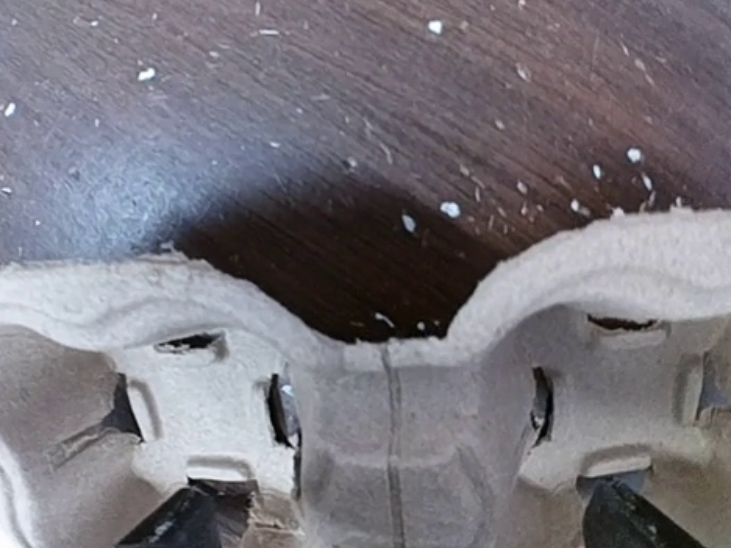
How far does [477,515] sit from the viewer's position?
0.305ft

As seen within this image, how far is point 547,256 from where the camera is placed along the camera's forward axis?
0.069 metres

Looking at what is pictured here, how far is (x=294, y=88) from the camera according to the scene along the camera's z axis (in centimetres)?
11.6

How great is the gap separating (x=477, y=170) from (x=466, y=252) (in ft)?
0.061

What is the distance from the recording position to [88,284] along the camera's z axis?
7.8 centimetres

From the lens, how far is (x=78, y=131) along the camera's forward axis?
0.126 m

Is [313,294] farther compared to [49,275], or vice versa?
[313,294]

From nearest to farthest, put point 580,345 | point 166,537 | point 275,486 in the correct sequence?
point 166,537 → point 580,345 → point 275,486

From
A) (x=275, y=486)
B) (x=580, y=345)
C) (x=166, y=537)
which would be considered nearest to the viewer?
(x=166, y=537)

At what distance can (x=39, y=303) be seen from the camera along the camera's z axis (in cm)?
8.0

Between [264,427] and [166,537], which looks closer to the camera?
[166,537]

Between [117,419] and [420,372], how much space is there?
0.086 meters

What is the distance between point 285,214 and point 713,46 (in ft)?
0.370

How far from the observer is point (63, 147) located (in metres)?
0.127

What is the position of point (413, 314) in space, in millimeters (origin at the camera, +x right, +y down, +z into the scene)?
(11, 10, 125)

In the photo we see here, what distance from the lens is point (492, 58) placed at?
0.109m

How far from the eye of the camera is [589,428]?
0.382ft

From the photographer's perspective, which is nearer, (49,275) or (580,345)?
(49,275)

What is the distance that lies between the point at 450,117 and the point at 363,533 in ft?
0.295

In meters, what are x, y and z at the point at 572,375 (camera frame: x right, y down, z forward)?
(0.046, 0.023, 0.112)

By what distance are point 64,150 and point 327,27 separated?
0.079 m

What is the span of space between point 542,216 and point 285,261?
0.061 m

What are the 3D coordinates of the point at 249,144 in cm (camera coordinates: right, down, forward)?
(-2.8, -3.0, 12.1)
